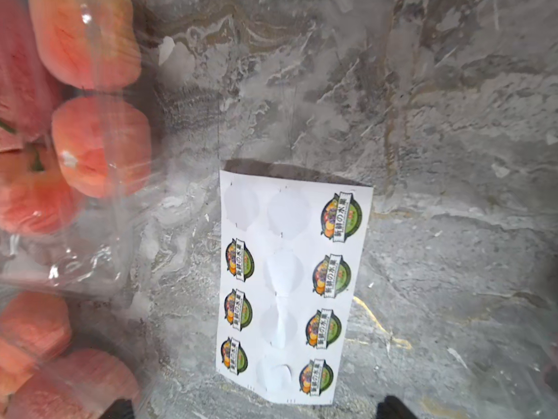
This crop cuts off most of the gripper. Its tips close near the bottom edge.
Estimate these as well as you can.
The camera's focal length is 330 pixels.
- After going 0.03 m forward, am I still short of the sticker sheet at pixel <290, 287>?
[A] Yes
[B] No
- [A]
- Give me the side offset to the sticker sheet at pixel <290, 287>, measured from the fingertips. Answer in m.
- 0.016 m right
